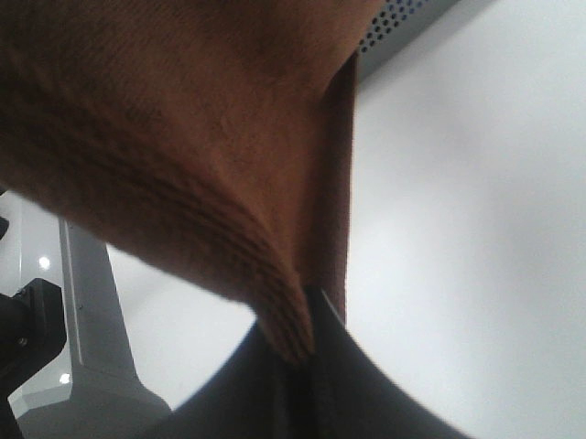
Is the separation between the surface at (485, 104) and the camera under 0.2 m? Nope.
What's the z-distance of the surface at (460, 342) from the camera in meters? Leave out the unit. 0.292
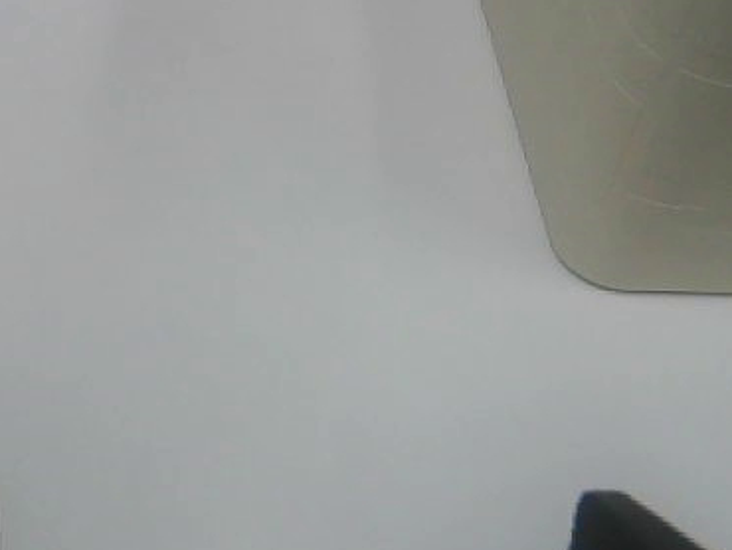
Is the separation between the beige box near (721, 86) and the camera under 0.16 m? Nope.
What's the z-distance of the surface at (454, 22) from the camera in meters? Leave out the unit. 0.603
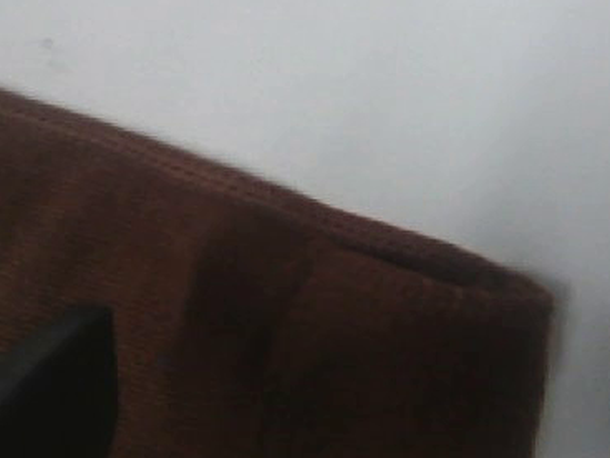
Is the separation between the surface at (209, 151) and the camera under 0.2 m? Yep.
What's the z-distance of the towel near (90, 281) from the camera in meters? Leave out the unit. 0.156
